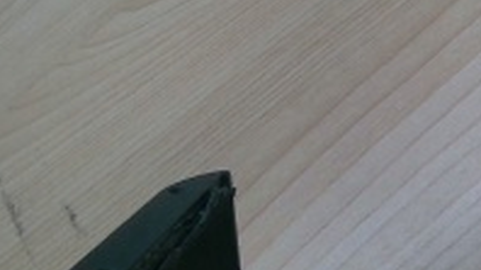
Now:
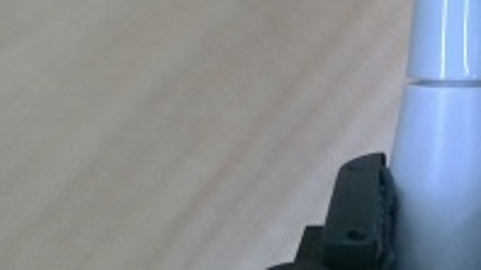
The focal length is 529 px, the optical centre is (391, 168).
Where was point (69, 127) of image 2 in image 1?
[191, 71]
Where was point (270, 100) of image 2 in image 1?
[366, 66]
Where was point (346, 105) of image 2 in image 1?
[432, 77]
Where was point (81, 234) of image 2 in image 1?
[185, 160]
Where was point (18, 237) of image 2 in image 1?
[133, 156]
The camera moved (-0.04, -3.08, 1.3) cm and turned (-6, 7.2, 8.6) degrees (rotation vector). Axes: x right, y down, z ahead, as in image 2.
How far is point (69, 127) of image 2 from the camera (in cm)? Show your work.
Same point in image 1: (191, 71)
Lens distortion: small
Without the rotation = (191, 71) rotated by (6, -7.2, -8.6) degrees = (87, 44)
Parallax in y = 44 - 127 = -83 px
Pixels from centre = 44 - 168 = -124 px
Depth = (focal length · move down - pixels from centre · move ahead) / parallax = (529 · (-3.08) - (-124) · 1.3) / (-83) = (-1629.32 - (-161.2)) / (-83) = -1468.12 / (-83) = 17.7 cm
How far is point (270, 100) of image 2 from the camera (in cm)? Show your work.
Same point in image 1: (366, 66)
Lens distortion: small
Without the rotation = (366, 66) rotated by (6, -7.2, -8.6) degrees = (277, 15)
Parallax in y = 15 - 100 = -85 px
Pixels from centre = 15 - 168 = -153 px
Depth = (focal length · move down - pixels from centre · move ahead) / parallax = (529 · (-3.08) - (-153) · 1.3) / (-85) = (-1629.32 - (-198.9)) / (-85) = -1430.42 / (-85) = 16.8 cm
